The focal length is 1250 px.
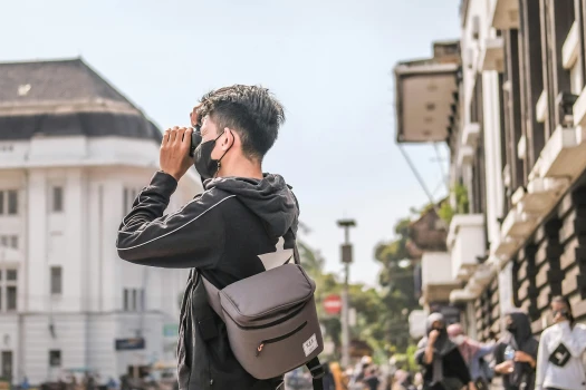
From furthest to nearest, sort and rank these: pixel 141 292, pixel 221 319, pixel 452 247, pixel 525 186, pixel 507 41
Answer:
pixel 141 292, pixel 452 247, pixel 507 41, pixel 525 186, pixel 221 319

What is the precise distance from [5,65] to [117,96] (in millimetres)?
7520

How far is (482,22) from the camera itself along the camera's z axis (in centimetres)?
2962

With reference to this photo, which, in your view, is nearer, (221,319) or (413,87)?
(221,319)

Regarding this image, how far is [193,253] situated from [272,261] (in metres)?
0.26

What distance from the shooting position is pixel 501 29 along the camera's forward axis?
76.0 feet

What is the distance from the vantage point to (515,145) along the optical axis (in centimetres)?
2197

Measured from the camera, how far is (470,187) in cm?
3759

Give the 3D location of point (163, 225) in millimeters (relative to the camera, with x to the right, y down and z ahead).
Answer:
(-409, 97, 3952)

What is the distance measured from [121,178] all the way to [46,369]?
11.8 meters

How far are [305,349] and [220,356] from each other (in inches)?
10.5

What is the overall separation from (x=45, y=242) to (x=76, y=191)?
350 centimetres

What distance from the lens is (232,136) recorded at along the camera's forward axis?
4154 millimetres

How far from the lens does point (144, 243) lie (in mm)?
3945

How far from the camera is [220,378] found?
383cm

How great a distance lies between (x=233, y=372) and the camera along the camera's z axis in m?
3.84

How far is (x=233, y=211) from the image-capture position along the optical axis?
3.98 m

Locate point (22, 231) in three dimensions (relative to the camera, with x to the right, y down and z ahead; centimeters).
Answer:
(-1589, 214, 7325)

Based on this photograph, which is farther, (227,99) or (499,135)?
(499,135)

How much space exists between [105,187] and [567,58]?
193ft

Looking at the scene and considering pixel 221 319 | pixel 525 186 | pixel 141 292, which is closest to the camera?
pixel 221 319

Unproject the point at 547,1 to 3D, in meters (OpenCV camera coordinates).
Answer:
(3.39, -2.58, 16.81)

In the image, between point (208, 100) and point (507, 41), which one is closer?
point (208, 100)
